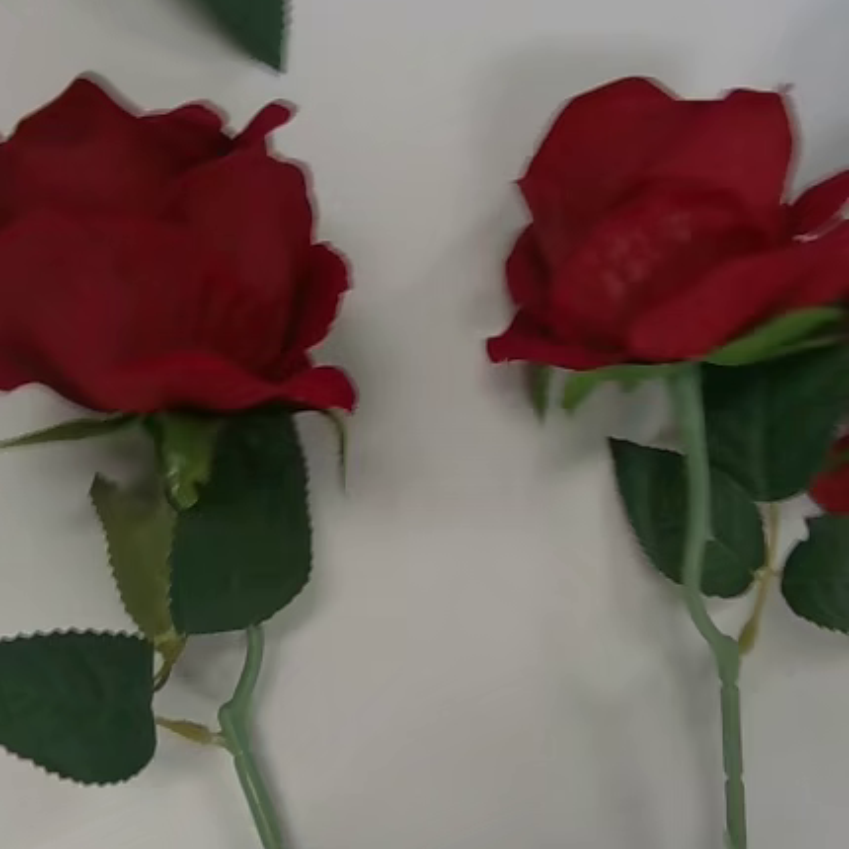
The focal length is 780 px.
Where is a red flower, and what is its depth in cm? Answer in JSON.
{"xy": [640, 222], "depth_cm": 16.9}
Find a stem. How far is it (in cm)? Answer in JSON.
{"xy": [235, 721], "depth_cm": 21.1}
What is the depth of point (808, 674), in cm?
25.3
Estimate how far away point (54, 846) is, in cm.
20.7
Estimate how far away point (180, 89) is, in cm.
20.4
